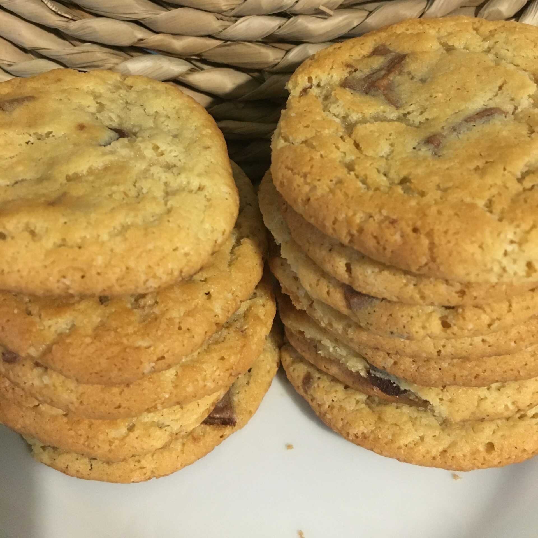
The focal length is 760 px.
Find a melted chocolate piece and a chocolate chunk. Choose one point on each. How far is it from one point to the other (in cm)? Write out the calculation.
Melted chocolate piece: at (468, 119), depth ≈ 18.2 cm
Chocolate chunk: at (378, 77), depth ≈ 19.7 cm
Offset in the image plane ≈ 2.4 cm
Depth offset = 19.7 − 18.2 = 1.5 cm
Straight-line distance = √(offset in the image plane² + depth offset²) = √(2.4² + 1.5²) = 2.8 cm
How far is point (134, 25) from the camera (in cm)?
20.9
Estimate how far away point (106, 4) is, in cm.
20.2
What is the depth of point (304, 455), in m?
0.211
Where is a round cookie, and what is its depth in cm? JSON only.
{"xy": [180, 445], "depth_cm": 20.1}
